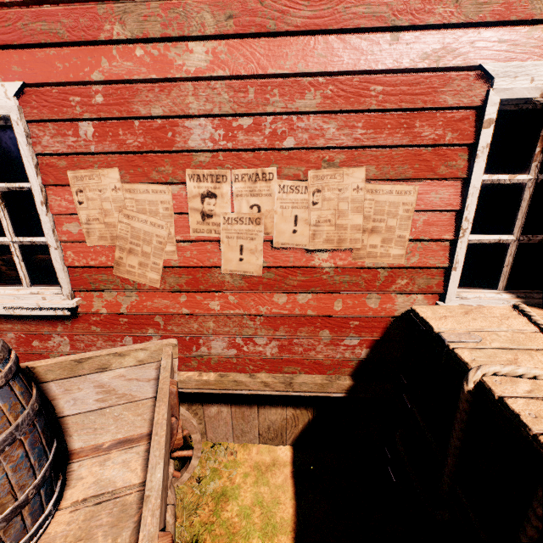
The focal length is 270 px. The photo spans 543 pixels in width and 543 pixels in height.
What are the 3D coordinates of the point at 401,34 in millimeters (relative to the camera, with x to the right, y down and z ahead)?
(783, -1426, 1633)

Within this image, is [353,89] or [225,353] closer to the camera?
[353,89]

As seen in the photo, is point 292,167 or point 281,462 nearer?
point 292,167

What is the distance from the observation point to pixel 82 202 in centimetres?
205

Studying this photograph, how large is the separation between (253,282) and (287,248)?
1.29 feet

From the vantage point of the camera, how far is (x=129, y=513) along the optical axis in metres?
1.51

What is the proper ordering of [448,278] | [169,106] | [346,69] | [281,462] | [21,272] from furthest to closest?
[281,462], [21,272], [448,278], [169,106], [346,69]

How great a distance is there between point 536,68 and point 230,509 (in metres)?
3.89

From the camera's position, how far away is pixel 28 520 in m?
1.31

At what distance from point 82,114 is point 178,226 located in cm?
95

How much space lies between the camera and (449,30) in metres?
1.62

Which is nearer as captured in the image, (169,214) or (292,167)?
(292,167)

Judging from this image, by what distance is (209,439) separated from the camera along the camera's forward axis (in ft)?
9.70

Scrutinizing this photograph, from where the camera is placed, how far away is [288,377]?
2426 millimetres

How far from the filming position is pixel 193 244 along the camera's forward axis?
2135 mm

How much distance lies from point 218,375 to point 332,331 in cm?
110

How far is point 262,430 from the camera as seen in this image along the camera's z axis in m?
2.87

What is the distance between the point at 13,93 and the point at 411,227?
9.51 ft

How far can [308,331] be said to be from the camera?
91.3 inches

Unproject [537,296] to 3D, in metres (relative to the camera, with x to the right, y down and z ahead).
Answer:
(2.06, 0.19, 2.11)

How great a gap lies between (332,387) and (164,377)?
1.45 m

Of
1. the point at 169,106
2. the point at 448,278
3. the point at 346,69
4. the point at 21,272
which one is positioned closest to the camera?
the point at 346,69

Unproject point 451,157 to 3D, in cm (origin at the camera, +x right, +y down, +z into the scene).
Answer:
(122, -77, 183)
